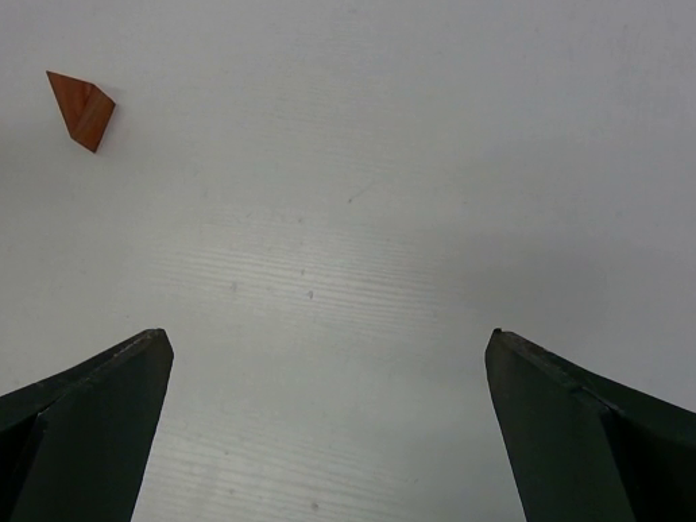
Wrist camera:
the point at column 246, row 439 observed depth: 0.335 m
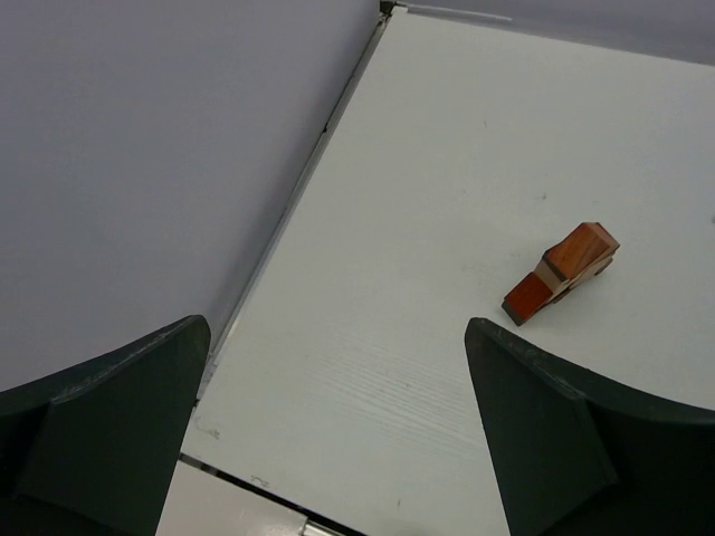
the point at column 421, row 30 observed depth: 0.658 m
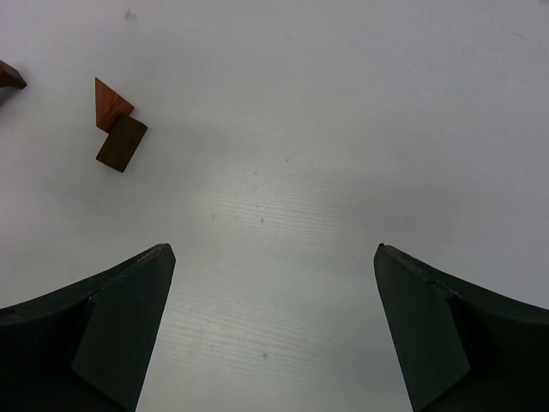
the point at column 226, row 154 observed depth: 0.364 m
